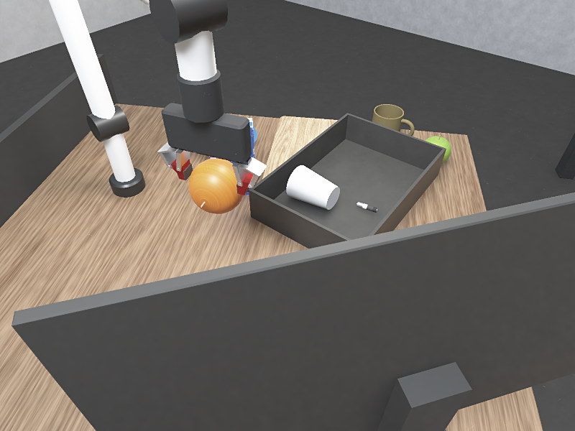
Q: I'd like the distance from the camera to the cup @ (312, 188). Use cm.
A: 88 cm
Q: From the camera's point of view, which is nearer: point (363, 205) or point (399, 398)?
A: point (399, 398)
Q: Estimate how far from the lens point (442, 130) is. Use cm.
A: 257 cm
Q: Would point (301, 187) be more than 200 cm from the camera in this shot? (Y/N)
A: N
